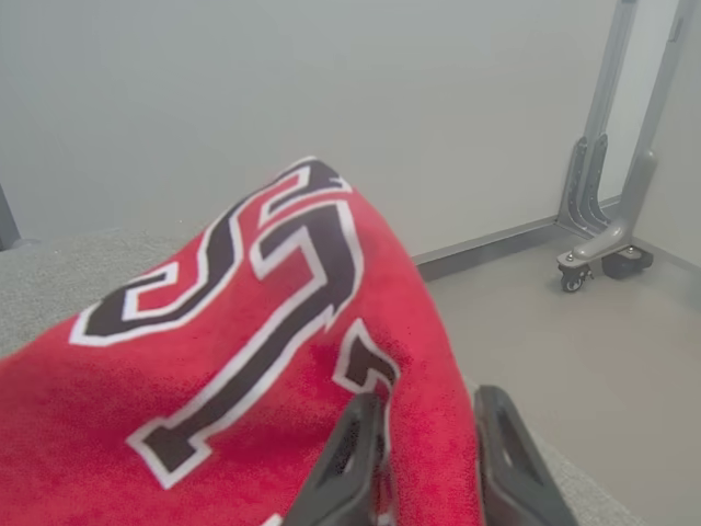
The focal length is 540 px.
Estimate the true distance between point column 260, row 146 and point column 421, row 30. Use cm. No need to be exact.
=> About 25 cm apart.
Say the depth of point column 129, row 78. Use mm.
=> The depth is 578 mm.
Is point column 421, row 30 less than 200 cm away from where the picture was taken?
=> yes
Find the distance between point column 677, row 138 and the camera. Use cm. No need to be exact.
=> Estimated at 83 cm.
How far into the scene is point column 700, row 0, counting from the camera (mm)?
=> 751 mm.
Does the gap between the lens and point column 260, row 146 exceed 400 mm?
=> yes
